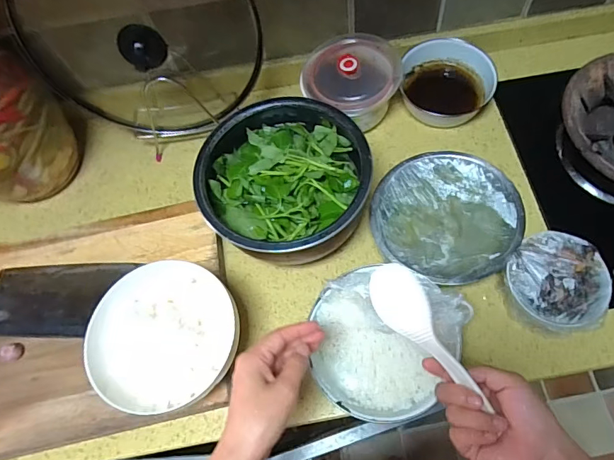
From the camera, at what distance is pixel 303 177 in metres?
0.59

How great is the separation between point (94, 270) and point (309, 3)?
0.52 metres

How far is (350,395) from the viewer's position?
21.59 inches

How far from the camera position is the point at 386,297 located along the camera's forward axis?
0.41 m

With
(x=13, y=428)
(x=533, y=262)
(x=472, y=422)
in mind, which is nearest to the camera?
(x=472, y=422)

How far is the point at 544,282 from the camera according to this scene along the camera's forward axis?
1.658 ft

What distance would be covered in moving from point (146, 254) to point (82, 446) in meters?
0.26

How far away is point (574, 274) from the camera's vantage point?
1.651 ft

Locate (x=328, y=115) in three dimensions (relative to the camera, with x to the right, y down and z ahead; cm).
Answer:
(3.0, -15.7, 58.1)

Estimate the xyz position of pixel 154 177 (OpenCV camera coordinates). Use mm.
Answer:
(-251, -88, 730)

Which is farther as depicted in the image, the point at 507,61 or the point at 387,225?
the point at 507,61

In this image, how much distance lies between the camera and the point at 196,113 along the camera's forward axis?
766 mm

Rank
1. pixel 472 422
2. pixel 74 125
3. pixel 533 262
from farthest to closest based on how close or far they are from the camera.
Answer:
pixel 74 125 → pixel 533 262 → pixel 472 422

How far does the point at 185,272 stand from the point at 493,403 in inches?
15.39

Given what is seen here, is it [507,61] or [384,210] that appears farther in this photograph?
[507,61]

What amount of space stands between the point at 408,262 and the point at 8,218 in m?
0.65

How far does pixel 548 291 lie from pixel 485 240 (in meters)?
0.10

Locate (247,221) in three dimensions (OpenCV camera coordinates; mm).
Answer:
(-79, -11, 581)

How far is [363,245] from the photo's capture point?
632 millimetres

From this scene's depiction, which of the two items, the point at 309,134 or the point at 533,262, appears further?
the point at 309,134

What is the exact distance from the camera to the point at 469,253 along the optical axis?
56.4cm

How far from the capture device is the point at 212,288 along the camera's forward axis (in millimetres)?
566

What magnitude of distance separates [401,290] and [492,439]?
15.4 centimetres
